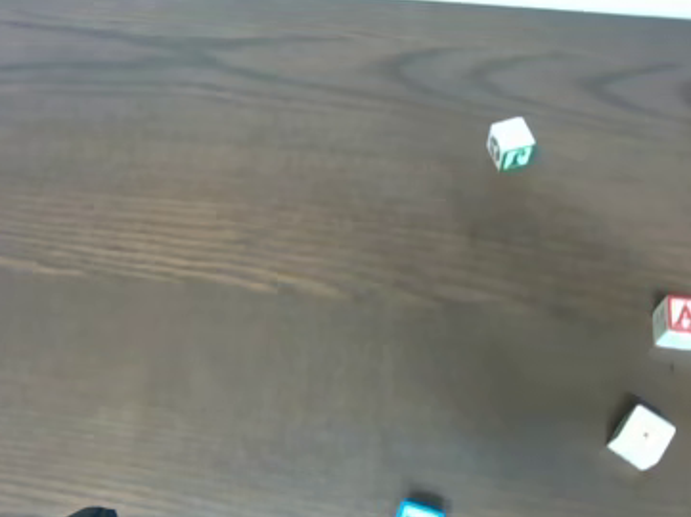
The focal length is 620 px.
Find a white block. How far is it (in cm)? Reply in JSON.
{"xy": [640, 443], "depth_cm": 42.8}
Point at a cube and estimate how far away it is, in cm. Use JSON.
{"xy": [512, 142], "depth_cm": 53.0}
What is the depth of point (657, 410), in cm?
46.6
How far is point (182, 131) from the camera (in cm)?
57.3
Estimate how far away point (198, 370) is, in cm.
47.8
